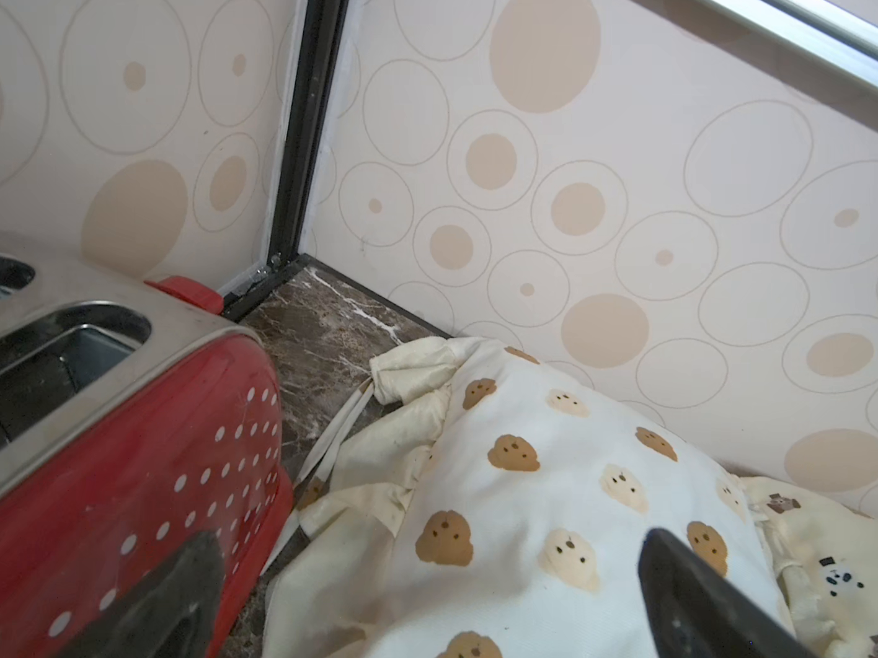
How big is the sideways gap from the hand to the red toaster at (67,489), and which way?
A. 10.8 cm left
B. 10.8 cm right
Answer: A
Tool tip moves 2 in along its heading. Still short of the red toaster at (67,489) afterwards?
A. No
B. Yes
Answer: A
